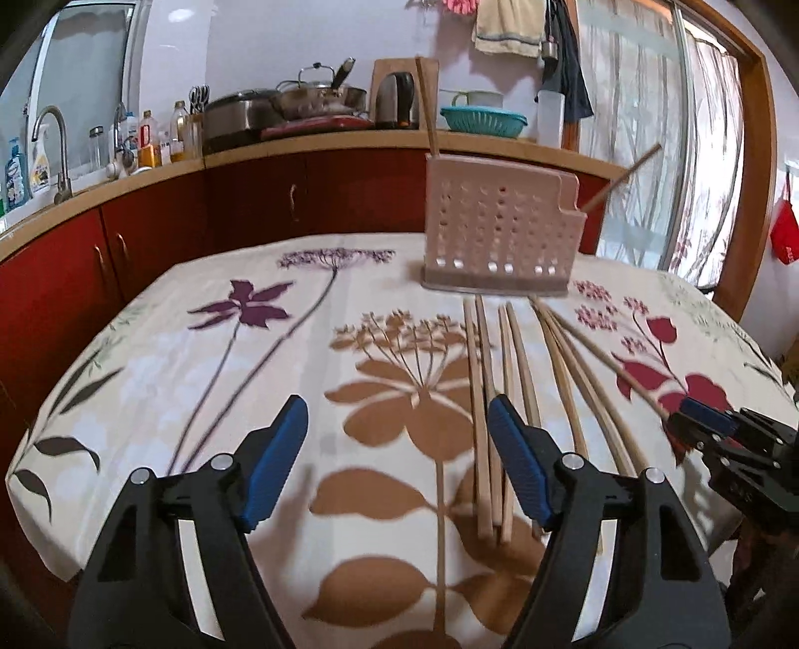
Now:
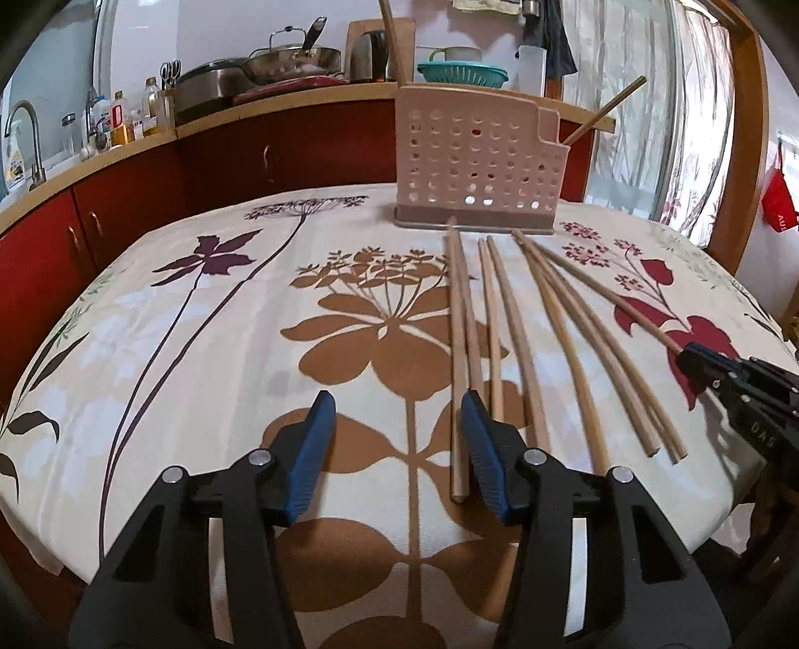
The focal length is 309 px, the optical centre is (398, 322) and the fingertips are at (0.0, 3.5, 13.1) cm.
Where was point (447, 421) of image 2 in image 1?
[471, 478]
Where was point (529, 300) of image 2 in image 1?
[541, 369]
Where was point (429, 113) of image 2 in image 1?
[459, 184]
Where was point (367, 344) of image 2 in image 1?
[402, 411]
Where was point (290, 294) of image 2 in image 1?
[329, 356]
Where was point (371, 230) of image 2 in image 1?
[400, 291]
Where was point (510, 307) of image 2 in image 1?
[524, 377]
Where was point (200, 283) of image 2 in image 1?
[240, 334]
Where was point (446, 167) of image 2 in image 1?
[472, 235]
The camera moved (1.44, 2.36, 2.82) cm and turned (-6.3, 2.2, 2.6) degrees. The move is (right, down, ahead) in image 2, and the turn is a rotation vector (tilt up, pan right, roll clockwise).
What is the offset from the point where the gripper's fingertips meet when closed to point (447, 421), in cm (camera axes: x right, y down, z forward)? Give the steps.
In image 1: (471, 478)
Lens distortion: too large to triangulate
Depth ≈ 13.4 cm
Right of the camera ≈ 2.2 cm
Down from the camera ≈ 4.5 cm
Offset = (right, down, depth) - fingertips = (2.2, 4.5, 13.4) - (0.0, 3.5, 13.1) = (2.2, 1.0, 0.3) cm
Between the fingers? maybe
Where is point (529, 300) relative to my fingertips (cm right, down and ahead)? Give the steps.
In image 1: (541, 369)
Lens distortion: too large to triangulate
Depth ≈ 20.9 cm
Right of the camera ≈ 9.5 cm
Down from the camera ≈ -1.6 cm
Offset = (right, down, depth) - fingertips = (9.5, -1.6, 20.9) - (0.0, 3.5, 13.1) = (9.5, -5.1, 7.8) cm
Between the fingers? no
